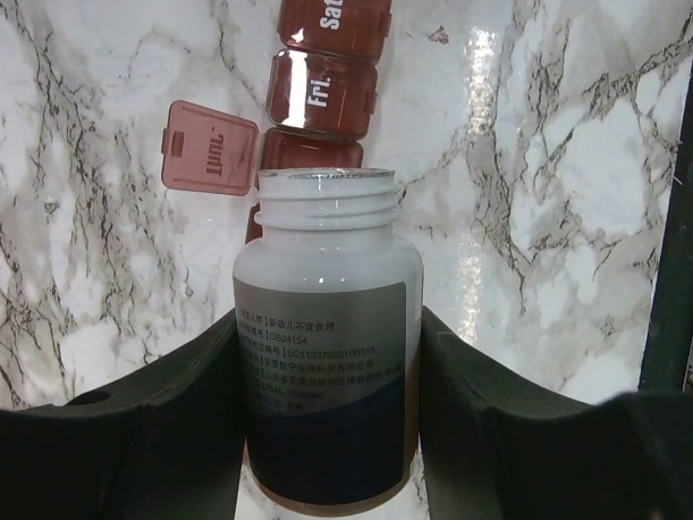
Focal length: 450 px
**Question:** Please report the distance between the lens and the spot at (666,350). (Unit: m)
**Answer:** approx. 0.207 m

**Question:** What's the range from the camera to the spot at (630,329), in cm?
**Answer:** approx. 20.3 cm

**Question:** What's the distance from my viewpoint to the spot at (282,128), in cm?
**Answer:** approx. 16.9 cm

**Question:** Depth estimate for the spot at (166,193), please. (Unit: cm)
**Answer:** approx. 19.5 cm

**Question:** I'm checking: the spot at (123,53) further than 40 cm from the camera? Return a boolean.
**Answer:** false

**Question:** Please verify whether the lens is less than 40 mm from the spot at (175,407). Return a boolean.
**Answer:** false

